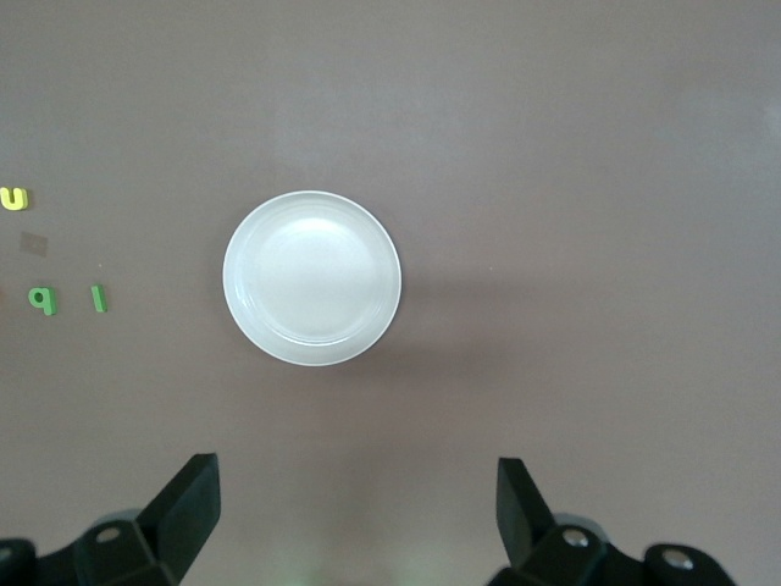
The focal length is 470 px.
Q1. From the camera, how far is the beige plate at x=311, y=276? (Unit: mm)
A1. 545 mm.

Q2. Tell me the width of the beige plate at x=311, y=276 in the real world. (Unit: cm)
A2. 20 cm.

